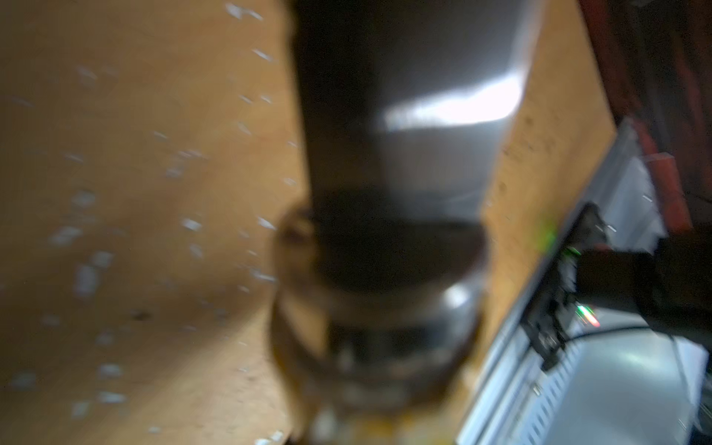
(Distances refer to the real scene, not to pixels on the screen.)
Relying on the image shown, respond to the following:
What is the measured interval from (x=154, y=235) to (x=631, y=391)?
2.033 ft

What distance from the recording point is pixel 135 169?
122 mm

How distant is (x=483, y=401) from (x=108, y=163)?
1.023 ft

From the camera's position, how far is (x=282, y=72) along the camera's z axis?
0.155m

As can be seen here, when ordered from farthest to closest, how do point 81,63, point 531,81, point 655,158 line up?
point 655,158 → point 531,81 → point 81,63

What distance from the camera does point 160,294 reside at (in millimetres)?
125

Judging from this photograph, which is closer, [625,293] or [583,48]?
[625,293]

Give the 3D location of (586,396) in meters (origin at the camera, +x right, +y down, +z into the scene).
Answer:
(0.280, 0.203, 0.315)

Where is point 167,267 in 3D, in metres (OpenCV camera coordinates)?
(-0.101, 0.020, 0.127)

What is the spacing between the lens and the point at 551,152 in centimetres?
30.7

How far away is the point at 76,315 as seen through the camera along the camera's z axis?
112 mm

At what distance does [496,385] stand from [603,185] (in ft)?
1.043

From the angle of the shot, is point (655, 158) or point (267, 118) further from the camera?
point (655, 158)

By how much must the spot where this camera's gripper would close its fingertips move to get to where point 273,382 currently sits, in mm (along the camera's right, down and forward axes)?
(-54, 38, 54)

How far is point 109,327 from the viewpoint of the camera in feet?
0.382

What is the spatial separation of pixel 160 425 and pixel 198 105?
0.155m

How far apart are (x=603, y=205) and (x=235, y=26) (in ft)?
1.541

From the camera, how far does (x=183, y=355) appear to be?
12.9 centimetres

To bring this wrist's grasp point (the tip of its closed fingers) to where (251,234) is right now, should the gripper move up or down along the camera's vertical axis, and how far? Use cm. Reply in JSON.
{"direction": "up", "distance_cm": 4.6}

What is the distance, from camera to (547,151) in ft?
0.991

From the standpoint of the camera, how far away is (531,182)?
0.930ft

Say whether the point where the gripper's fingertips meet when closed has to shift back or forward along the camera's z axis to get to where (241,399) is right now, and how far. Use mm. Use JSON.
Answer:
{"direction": "forward", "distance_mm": 45}

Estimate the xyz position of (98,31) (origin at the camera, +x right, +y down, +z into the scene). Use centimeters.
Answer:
(-12.5, -8.5, 11.7)

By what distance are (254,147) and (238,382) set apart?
12.6 cm

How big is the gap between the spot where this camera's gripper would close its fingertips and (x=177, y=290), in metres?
0.104

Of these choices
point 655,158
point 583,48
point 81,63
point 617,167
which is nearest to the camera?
point 81,63

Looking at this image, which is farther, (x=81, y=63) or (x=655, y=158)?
(x=655, y=158)
